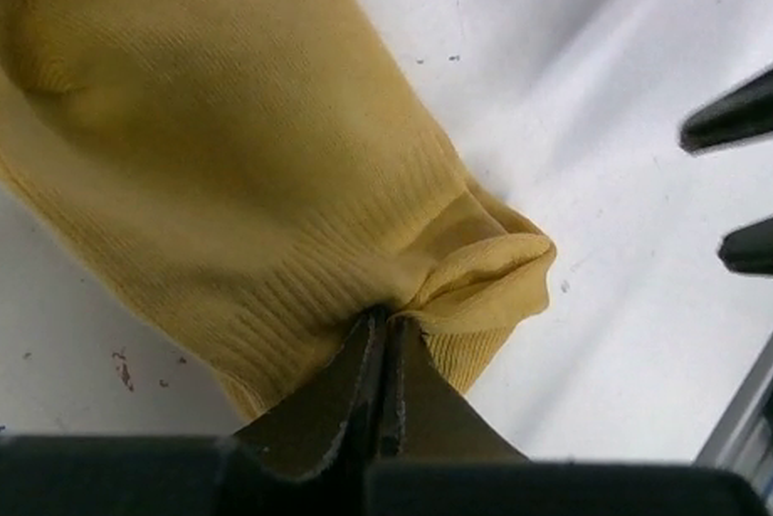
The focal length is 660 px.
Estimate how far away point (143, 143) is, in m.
0.106
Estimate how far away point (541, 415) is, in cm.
20.7
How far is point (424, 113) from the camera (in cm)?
13.6
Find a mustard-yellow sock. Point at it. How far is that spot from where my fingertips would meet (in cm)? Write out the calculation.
Where the fingertips would meet: at (393, 328), depth ≈ 14.9 cm
Mustard-yellow sock: at (128, 27), depth ≈ 9.8 cm
Forward = object depth − fingertip depth = 9.8 − 14.9 = -5.1 cm
Right of the fingertips ≈ -3.8 cm
Down from the fingertips ≈ -5.1 cm
Distance = √(forward² + right² + down²) = √((-5.1)² + (-3.8)² + (-5.1)²) = 8.2 cm
